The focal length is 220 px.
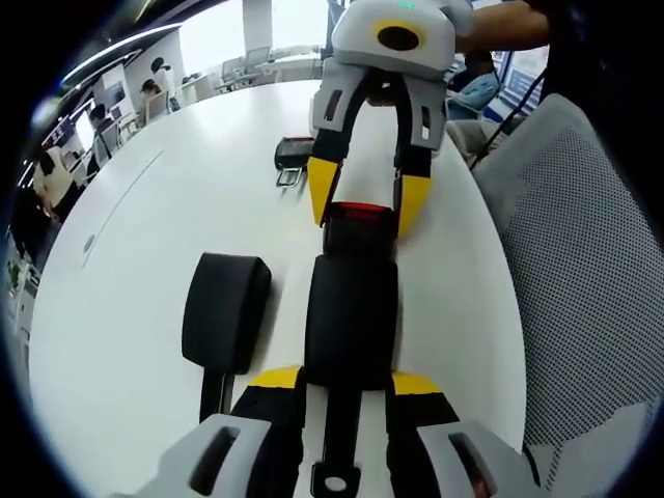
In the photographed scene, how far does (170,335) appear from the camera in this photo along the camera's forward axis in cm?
13.3

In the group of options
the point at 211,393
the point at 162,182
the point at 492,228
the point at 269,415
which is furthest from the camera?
the point at 162,182

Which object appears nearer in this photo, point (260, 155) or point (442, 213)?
point (442, 213)

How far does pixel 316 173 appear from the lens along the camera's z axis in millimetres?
142

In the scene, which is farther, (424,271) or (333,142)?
(424,271)

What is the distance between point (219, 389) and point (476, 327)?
7.41 inches

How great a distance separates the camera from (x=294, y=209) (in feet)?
0.644

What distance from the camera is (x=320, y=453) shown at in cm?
9.8

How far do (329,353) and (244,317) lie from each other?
56 millimetres

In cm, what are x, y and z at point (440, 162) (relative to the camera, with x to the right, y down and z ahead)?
(13.2, -13.7, 24.6)

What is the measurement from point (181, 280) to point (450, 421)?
212 mm

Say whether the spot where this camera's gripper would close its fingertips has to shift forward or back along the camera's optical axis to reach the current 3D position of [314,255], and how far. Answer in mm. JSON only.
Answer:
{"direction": "forward", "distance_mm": 55}

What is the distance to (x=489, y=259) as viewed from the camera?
171 mm

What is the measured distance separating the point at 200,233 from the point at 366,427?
216 millimetres

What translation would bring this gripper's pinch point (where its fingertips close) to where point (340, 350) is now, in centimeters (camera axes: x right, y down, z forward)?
(-0.3, -1.7, -1.4)

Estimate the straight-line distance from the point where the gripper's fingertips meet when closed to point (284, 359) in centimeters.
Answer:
4.3

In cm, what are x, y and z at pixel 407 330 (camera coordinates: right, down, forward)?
(4.6, 4.5, 14.1)

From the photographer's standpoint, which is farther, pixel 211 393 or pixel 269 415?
pixel 211 393

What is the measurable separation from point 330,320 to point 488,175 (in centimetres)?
27.6

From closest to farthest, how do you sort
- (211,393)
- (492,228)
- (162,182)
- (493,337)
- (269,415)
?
(269,415), (211,393), (493,337), (492,228), (162,182)

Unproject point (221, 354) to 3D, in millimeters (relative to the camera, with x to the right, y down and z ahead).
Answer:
(-71, 53, 110)

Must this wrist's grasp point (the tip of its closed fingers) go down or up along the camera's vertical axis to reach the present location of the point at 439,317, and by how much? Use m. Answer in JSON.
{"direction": "up", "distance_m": 0.020}

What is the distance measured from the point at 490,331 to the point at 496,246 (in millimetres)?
90

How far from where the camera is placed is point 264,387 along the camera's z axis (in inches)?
3.19

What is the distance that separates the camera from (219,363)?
0.355 ft

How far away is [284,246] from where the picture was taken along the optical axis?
0.576ft

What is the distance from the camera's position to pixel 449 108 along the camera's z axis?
1.137 m
